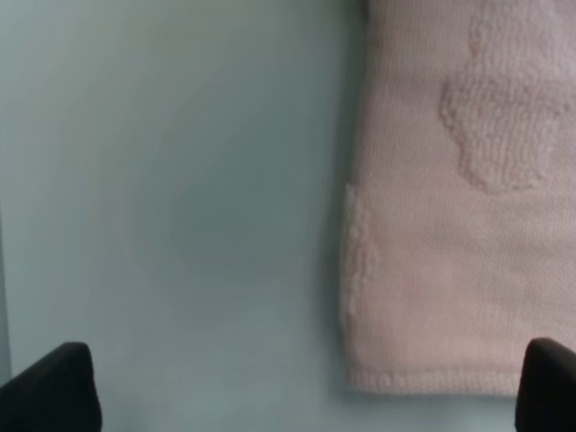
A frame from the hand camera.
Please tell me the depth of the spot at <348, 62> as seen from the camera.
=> roughly 14.2 centimetres
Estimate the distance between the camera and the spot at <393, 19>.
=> roughly 13.6 centimetres
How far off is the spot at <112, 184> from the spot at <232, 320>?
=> roughly 5.2 centimetres
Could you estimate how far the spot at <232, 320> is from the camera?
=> roughly 16.1 centimetres
